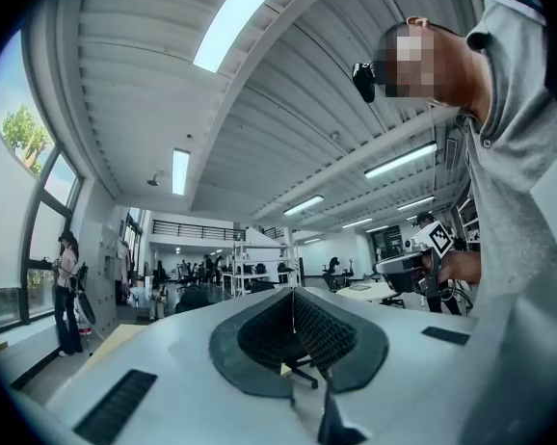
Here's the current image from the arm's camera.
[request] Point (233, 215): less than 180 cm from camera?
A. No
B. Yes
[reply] A
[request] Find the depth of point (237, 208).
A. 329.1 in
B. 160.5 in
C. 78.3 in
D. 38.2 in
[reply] B
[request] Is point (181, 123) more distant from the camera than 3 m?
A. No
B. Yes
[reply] A
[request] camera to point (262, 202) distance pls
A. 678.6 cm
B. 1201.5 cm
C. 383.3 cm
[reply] C
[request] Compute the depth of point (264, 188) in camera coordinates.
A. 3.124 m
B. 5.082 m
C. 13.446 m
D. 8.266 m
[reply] A
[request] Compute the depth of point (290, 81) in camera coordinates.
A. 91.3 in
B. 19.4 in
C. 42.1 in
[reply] C
